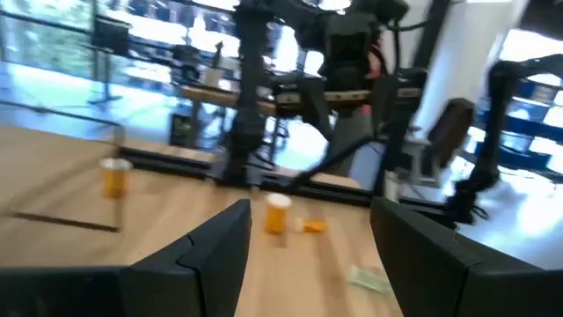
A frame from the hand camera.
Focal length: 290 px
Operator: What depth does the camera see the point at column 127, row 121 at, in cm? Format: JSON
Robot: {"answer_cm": 329.6}
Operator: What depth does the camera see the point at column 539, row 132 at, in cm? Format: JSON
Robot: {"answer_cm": 365.6}
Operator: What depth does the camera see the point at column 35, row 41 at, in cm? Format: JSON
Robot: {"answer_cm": 373.5}
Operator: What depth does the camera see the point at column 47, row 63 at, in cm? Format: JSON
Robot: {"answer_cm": 382.8}
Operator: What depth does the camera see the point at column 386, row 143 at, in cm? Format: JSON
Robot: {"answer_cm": 67.3}
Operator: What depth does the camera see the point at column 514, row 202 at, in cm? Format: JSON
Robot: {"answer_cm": 369.6}
